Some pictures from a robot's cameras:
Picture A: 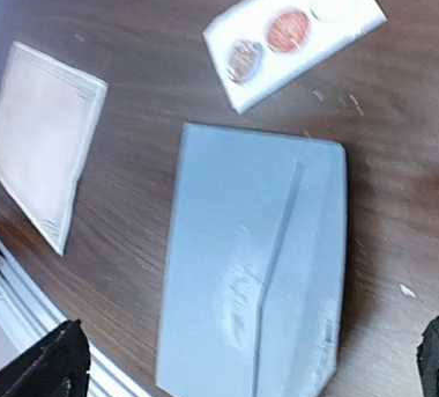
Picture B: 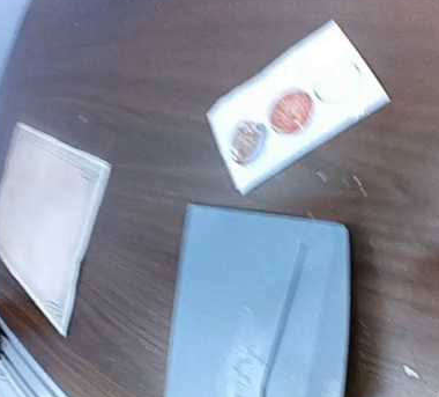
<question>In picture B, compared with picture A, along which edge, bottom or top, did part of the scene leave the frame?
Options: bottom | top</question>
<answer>bottom</answer>
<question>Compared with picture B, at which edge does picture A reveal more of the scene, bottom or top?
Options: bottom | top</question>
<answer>bottom</answer>
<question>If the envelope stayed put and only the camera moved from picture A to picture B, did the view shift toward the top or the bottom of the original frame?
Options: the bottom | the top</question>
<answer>the top</answer>
